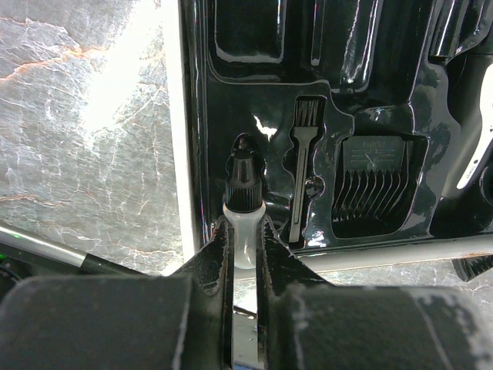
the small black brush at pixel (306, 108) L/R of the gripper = right
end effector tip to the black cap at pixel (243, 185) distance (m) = 0.031
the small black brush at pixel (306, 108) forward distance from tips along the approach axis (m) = 0.038
